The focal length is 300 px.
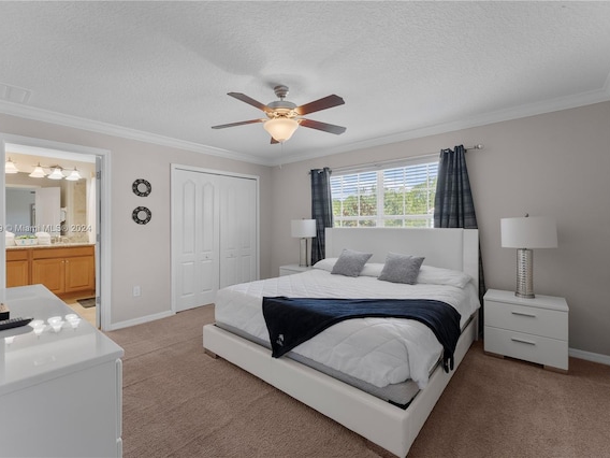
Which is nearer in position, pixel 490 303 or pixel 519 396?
pixel 519 396

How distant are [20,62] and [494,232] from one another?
4.60m

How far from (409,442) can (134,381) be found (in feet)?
7.12

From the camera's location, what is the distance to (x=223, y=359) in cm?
290

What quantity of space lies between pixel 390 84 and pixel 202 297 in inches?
155

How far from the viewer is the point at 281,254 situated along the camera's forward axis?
5.62m

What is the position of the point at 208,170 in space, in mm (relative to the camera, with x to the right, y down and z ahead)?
(-1524, -926, 4756)

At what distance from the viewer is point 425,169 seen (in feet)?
13.1

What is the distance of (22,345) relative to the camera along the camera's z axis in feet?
3.36

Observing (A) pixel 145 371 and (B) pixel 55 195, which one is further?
(B) pixel 55 195

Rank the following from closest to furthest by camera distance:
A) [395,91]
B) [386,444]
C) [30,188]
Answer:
[386,444]
[395,91]
[30,188]

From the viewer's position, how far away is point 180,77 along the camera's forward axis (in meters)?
2.47

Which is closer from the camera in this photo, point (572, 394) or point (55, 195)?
point (572, 394)

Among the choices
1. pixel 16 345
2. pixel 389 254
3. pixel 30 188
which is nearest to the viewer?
pixel 16 345

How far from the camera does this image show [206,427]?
6.47 feet

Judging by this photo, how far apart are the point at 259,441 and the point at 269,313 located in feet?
2.76

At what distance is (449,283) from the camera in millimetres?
3125

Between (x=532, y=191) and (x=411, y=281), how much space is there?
5.08 feet

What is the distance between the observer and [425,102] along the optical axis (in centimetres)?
305

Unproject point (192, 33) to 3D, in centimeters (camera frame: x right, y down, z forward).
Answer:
(-71, -124, 191)

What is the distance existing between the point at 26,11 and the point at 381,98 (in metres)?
2.63

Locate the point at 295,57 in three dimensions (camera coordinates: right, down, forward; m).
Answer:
(-0.07, -1.23, 2.17)

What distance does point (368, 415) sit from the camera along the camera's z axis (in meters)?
1.78
